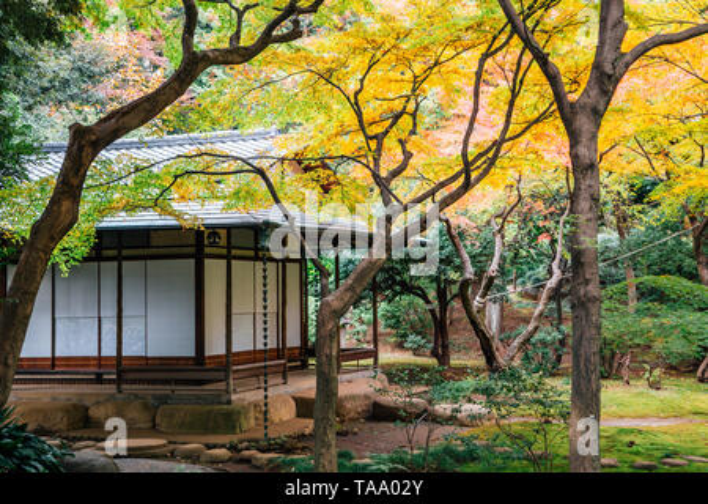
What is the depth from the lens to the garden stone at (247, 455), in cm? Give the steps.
Edges: (238, 453), (260, 453)
Actual size across the line of sight ~ 29.0 cm
Apparent size = 260 - 238 = 22 px
Focal length ~ 650 px
Distance from the camera = focal length * actual size / apparent size = 650 * 29.0 / 22 = 856.8 cm
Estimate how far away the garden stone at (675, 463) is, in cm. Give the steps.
Edges: (660, 461), (688, 463)
Actual size across the line of sight ~ 33.0 cm
Apparent size = sqrt((688 - 660)**2 + (463 - 461)**2) = 28 px
Distance from the camera = focal length * actual size / apparent size = 650 * 33.0 / 28 = 766.1 cm
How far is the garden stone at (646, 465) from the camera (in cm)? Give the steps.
Edges: (632, 464), (658, 466)
Actual size across the line of sight ~ 30.7 cm
Apparent size = sqrt((658 - 632)**2 + (466 - 464)**2) = 26 px
Distance from the camera = focal length * actual size / apparent size = 650 * 30.7 / 26 = 767.5 cm
